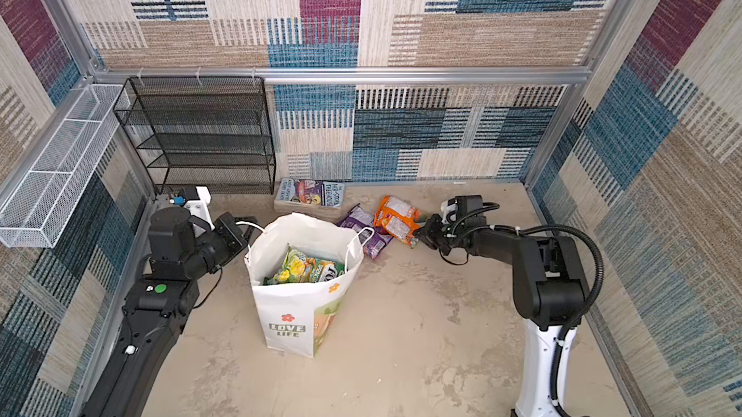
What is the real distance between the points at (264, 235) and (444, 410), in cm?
52.5
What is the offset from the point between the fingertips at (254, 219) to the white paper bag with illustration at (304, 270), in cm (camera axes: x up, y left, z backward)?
-10.9, -9.2, -8.6
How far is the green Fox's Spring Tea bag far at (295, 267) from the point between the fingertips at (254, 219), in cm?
15.0
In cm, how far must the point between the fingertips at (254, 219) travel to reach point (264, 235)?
4.4
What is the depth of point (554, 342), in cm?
61.5
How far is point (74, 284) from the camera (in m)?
0.885
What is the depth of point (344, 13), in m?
0.879
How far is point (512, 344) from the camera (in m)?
0.914
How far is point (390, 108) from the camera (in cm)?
108.9
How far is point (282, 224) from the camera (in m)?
0.801
